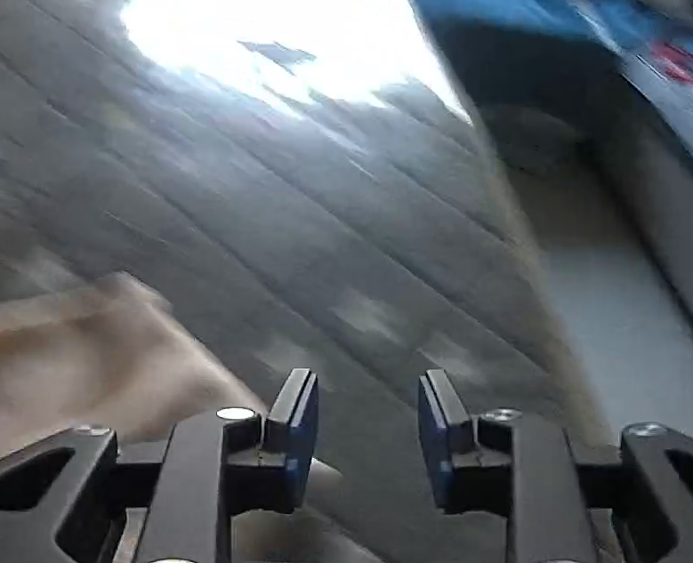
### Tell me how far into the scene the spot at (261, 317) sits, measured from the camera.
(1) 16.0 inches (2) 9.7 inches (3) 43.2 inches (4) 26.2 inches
2

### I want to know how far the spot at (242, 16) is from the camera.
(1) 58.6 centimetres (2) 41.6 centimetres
2

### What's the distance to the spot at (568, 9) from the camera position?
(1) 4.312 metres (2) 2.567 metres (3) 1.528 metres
3

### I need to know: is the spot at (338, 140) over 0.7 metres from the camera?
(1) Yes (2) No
2

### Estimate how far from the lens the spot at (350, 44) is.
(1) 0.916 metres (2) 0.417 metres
2

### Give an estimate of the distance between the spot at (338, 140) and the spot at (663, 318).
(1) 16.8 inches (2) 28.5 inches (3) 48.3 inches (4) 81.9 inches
3

